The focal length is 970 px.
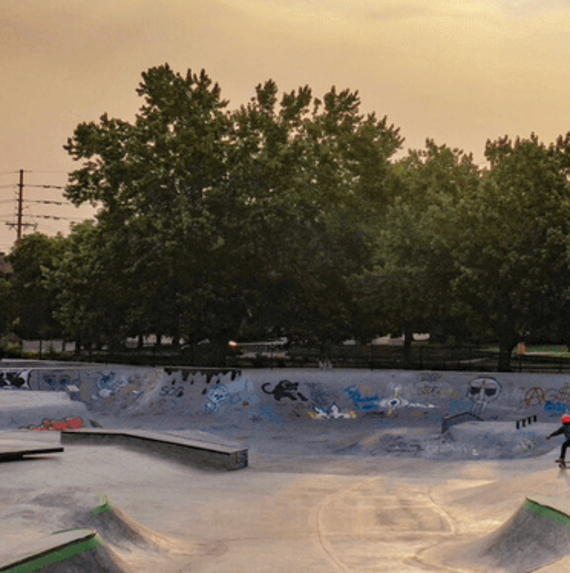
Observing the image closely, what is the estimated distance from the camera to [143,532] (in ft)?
53.8

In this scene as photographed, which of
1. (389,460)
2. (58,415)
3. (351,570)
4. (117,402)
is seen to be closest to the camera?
(351,570)

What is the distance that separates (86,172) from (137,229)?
222 inches

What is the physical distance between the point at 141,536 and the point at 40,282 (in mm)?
57236

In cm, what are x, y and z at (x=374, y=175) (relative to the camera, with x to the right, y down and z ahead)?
(507, -629, 5473)

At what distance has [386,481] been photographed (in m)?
23.8

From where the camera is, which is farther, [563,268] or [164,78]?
[164,78]

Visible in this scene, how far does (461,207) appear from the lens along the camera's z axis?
139 feet

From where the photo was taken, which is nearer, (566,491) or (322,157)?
(566,491)

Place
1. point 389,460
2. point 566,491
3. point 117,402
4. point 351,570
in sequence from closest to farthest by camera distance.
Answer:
point 351,570 < point 566,491 < point 389,460 < point 117,402

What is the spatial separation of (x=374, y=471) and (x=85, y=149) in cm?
2991

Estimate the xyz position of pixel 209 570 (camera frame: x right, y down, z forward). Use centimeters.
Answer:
(-115, 428, 1488)

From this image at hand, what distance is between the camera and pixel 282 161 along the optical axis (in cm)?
4926

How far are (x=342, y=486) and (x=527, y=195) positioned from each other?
22.2 metres

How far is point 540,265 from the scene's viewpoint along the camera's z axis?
131ft

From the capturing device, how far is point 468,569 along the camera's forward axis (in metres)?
14.9

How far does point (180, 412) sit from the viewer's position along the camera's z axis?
41.9 meters

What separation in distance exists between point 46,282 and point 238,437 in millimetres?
31019

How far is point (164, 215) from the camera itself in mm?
47576

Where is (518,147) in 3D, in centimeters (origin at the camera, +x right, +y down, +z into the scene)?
(1030, -612, 4257)

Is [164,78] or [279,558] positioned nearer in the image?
[279,558]

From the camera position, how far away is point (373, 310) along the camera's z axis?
47574 mm

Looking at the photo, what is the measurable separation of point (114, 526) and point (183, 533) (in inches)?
91.1
